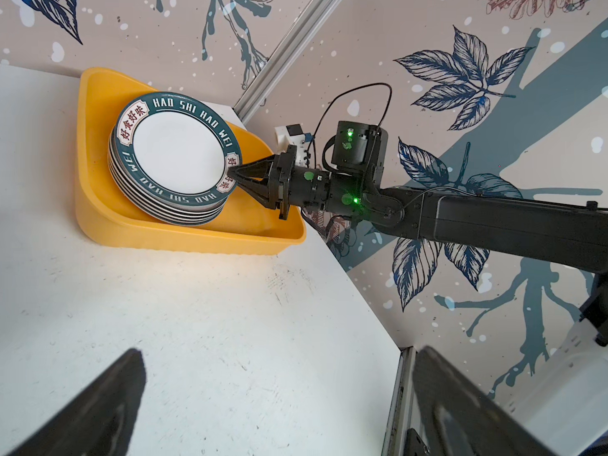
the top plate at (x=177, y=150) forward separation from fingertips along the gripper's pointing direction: 14 in
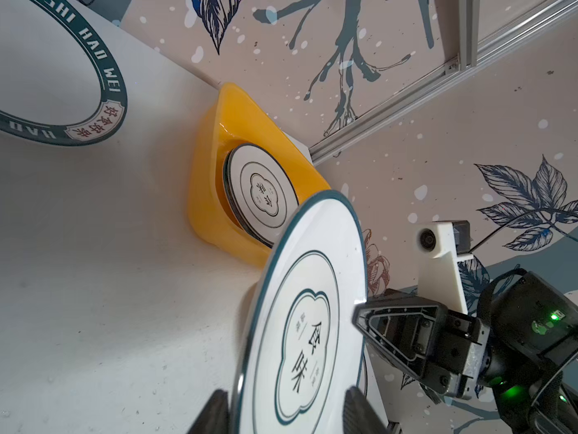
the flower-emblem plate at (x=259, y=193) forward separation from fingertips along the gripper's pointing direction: 16 in
